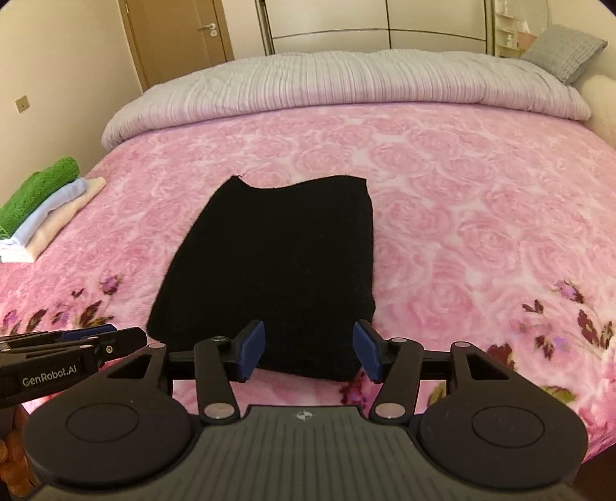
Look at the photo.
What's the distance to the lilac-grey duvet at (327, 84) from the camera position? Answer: 75.7 cm
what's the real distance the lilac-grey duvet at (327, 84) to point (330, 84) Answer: 0.7 cm
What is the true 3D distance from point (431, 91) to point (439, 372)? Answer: 91.4 cm
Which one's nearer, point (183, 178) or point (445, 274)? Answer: Point (445, 274)
